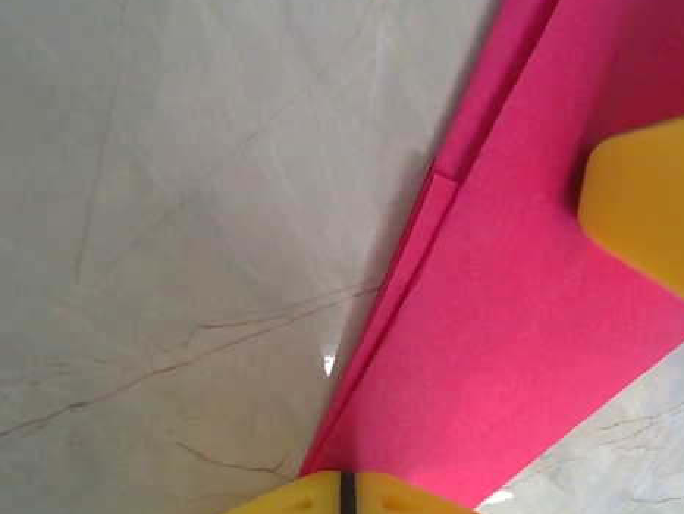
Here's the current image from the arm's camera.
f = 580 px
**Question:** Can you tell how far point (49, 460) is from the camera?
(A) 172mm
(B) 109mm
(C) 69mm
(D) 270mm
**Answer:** C

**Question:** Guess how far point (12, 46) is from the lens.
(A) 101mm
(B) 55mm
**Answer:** B

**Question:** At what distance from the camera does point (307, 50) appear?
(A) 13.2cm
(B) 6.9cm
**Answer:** B

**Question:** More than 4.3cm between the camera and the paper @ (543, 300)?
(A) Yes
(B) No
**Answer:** A

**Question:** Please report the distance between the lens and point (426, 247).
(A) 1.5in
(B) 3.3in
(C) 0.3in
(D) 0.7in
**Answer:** B

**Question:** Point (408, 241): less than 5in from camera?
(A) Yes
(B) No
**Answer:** A

